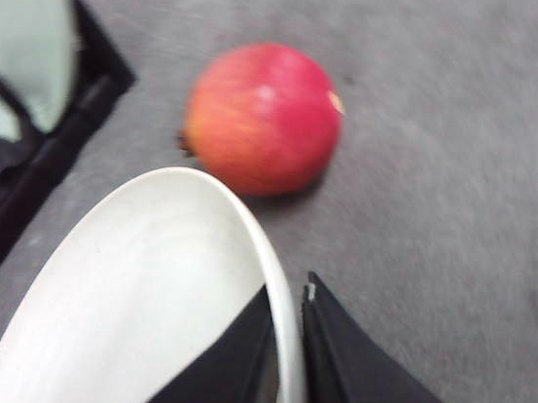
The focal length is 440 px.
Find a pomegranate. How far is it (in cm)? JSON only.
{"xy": [263, 118], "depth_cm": 19.6}
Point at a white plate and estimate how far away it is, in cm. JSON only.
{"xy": [136, 311], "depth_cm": 20.7}
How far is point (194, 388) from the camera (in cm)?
7.4
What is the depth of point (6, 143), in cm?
31.0
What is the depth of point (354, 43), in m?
0.31
